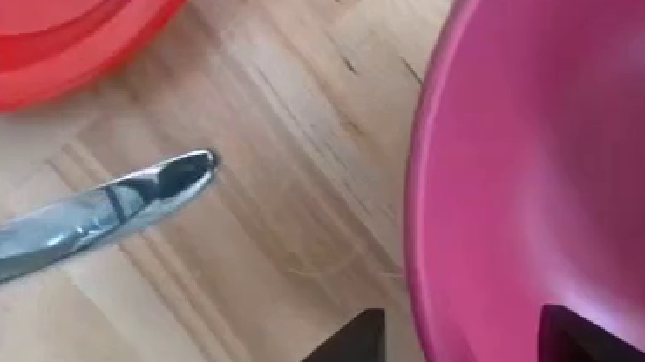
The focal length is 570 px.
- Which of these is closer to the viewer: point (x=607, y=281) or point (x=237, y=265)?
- point (x=607, y=281)
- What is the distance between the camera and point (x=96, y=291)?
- 17.1 centimetres
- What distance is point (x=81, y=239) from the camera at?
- 17.0 centimetres
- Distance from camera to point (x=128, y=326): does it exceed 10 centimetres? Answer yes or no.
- yes
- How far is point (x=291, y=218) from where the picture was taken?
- 16.6 centimetres
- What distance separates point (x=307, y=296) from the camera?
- 16.6 centimetres
